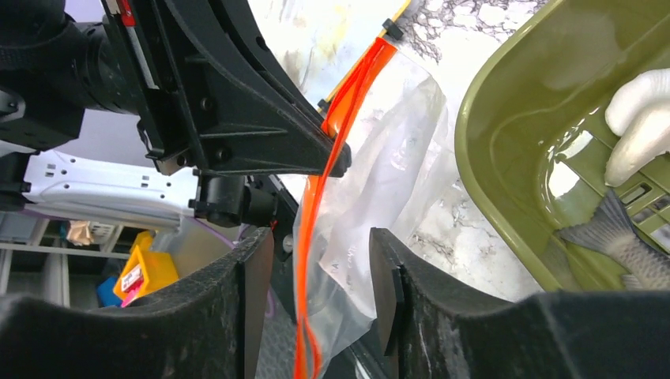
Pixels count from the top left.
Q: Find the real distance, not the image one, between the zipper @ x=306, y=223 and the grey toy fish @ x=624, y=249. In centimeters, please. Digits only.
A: 24.9
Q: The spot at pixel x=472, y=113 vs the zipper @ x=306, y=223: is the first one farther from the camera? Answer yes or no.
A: yes
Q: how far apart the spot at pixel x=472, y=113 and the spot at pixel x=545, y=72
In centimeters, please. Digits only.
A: 7.3
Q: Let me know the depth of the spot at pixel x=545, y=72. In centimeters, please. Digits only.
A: 24.3
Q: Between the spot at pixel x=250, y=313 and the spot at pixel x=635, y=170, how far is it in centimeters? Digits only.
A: 29.7
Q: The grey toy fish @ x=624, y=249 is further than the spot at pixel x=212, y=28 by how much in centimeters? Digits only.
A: 10.0
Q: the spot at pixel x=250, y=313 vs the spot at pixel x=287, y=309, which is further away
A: spot at pixel x=287, y=309
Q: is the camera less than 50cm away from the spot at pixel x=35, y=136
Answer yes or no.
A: yes
